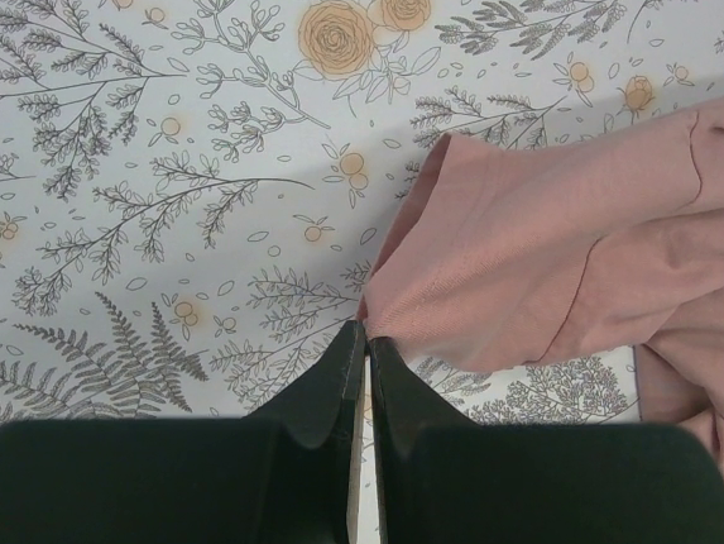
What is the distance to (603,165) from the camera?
191 mm

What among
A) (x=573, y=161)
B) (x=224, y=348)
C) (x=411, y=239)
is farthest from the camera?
(x=224, y=348)

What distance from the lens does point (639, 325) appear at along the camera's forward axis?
0.253 metres

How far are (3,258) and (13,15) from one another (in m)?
0.118

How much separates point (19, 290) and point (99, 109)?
9.9cm

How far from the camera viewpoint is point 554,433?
0.032 m

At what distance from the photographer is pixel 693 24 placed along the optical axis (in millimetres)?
281

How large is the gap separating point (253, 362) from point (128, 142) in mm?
130

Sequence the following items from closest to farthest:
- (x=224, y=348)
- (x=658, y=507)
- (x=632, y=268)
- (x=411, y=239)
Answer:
(x=658, y=507)
(x=411, y=239)
(x=632, y=268)
(x=224, y=348)

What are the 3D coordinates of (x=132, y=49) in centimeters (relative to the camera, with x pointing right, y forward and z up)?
(-11.5, 24.7, 11.0)

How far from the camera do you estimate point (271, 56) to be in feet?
0.836

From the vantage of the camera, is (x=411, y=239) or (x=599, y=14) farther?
(x=599, y=14)

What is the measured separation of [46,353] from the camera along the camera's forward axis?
25.4cm

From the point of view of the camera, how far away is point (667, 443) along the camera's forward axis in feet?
0.103

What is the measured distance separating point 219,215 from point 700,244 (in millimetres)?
242

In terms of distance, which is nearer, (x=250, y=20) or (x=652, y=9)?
(x=250, y=20)

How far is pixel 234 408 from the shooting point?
0.268 m

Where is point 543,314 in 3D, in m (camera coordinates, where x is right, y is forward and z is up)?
(0.088, 0.238, -0.021)

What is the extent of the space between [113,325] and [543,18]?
284 millimetres

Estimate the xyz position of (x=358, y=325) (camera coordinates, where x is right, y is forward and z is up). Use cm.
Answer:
(-0.1, 13.9, -1.5)

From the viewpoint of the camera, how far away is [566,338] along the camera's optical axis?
9.64 inches

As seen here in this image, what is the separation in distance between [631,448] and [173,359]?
0.261m

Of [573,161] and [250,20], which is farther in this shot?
[250,20]
